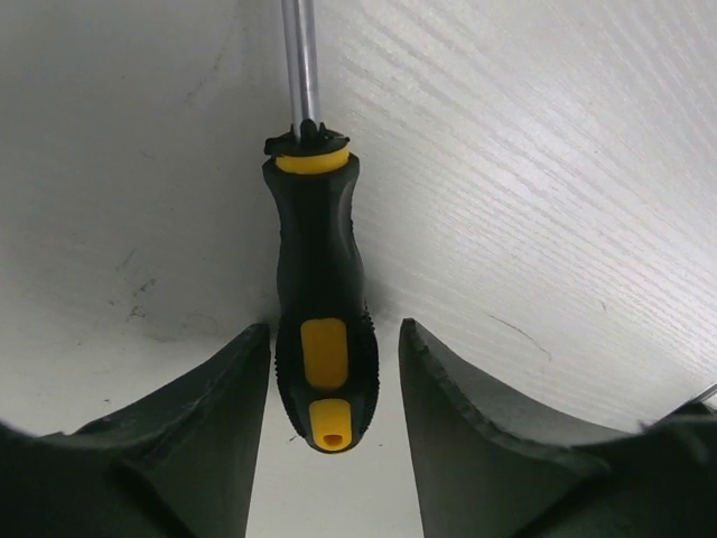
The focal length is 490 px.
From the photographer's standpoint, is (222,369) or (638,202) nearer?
(222,369)

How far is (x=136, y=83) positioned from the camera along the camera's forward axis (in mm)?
104

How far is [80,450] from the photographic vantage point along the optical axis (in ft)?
0.129

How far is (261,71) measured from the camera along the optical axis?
0.357 feet

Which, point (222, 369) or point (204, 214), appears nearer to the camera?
point (222, 369)

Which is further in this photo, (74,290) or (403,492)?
(403,492)

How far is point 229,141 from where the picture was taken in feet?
0.383

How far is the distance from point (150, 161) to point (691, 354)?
24.7cm

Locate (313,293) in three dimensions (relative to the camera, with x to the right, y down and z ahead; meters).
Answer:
(-0.012, 0.006, 0.122)

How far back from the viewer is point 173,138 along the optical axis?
0.113 meters

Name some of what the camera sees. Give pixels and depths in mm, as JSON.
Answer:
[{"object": "black-and-yellow screwdriver", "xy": [320, 258], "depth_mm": 119}]

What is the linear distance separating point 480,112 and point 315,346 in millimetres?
76

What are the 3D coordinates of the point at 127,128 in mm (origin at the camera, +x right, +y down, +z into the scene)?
(-55, -33, 109)

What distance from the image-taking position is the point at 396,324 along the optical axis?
6.56 inches

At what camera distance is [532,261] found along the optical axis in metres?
0.167

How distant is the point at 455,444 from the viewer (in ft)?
0.263

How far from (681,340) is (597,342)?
48 mm

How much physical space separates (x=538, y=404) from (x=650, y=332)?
0.155m
